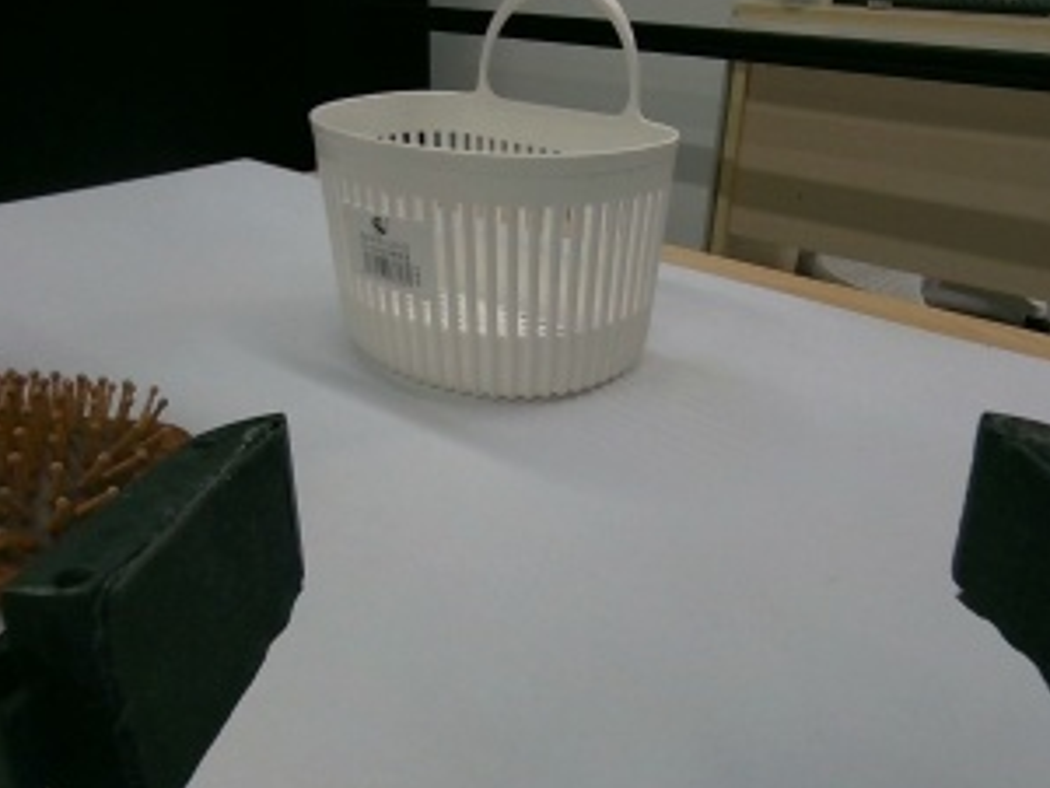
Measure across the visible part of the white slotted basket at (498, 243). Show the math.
Physical size ≈ 14.2 cm
Opposite edges: (327, 223), (672, 167)
Size in the image = √((672 - 327)² + (223 - 167)²) = 350 px
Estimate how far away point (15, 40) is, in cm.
120.6
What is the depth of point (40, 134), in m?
1.277
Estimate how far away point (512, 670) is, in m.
0.192
